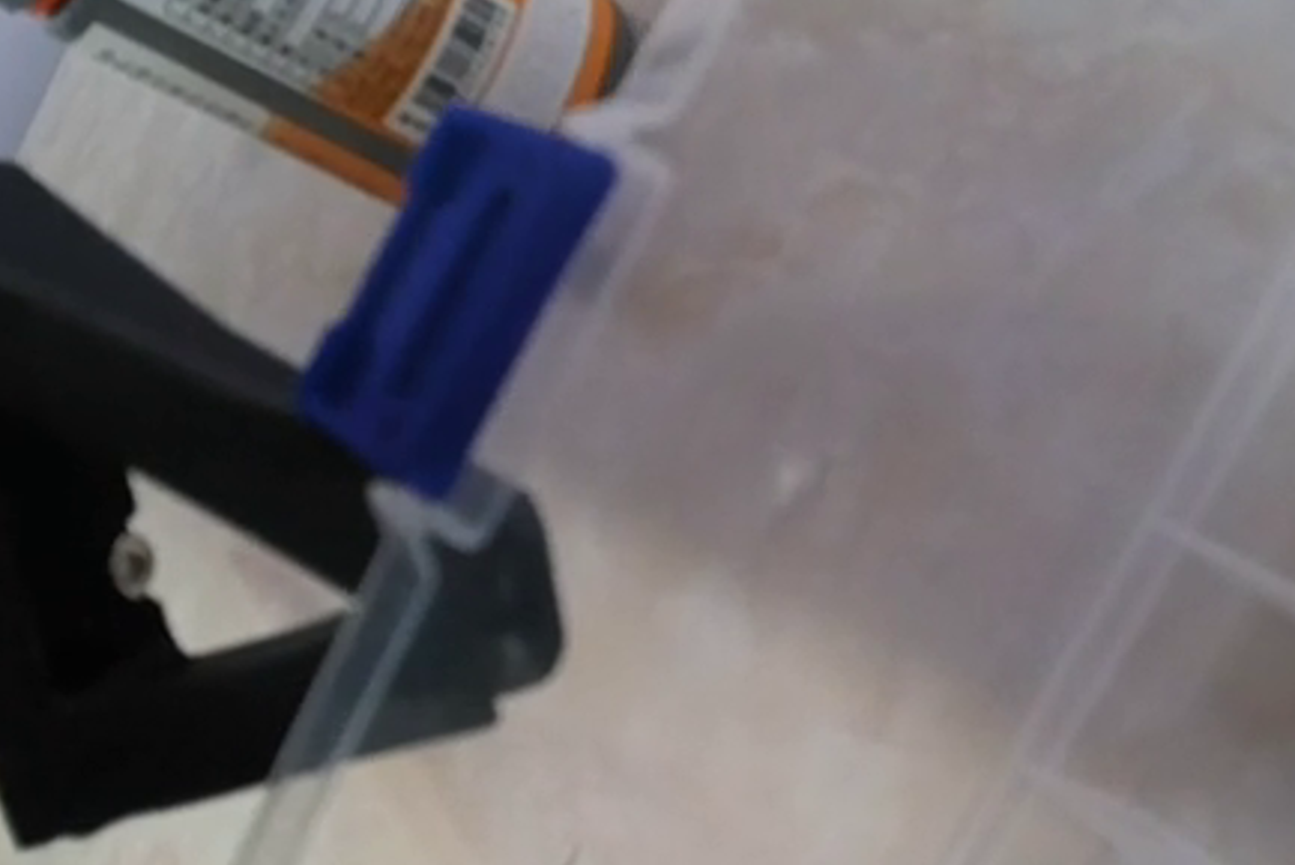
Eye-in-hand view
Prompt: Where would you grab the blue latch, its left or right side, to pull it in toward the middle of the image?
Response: Right.

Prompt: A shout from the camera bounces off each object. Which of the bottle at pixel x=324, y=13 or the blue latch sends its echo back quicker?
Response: The blue latch.

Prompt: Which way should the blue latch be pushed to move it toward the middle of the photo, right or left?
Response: Right.

